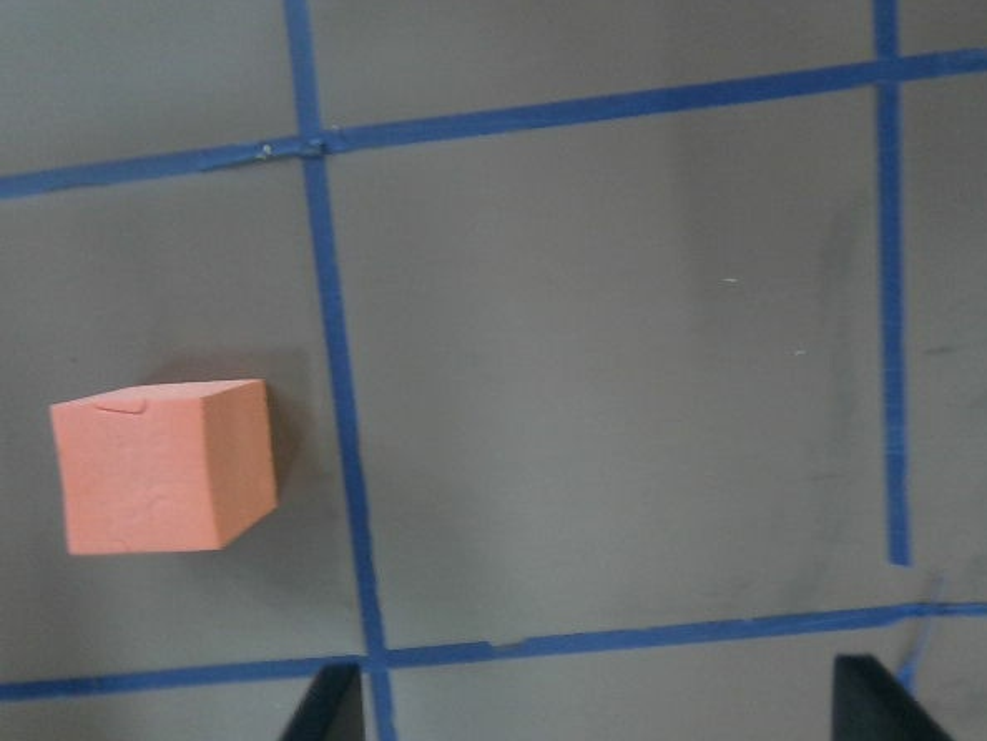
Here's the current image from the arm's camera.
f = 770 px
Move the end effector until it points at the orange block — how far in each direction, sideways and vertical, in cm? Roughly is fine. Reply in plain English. In the wrist camera view, aligning the jaws with the orange block takes a move of 15 centimeters left and 2 centimeters up.
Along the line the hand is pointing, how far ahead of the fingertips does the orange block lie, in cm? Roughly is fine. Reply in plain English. To be level with the orange block, the gripper must still advance 13 centimeters.
